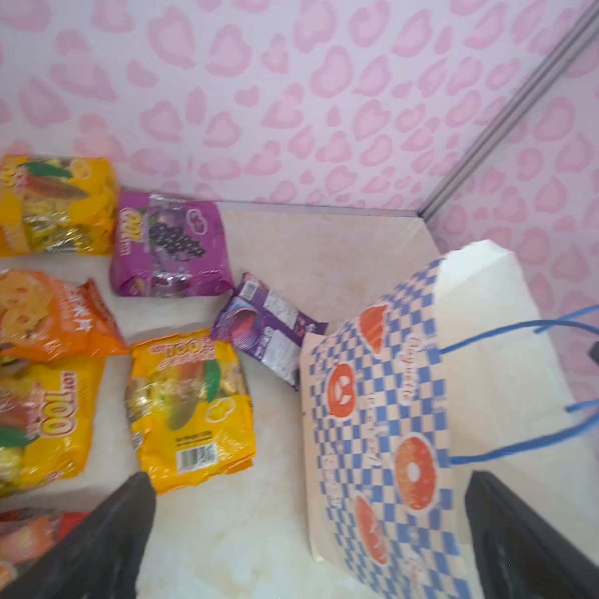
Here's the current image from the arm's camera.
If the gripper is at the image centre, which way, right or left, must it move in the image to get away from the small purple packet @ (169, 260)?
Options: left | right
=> right
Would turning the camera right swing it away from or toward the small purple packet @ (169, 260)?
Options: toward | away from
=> away from
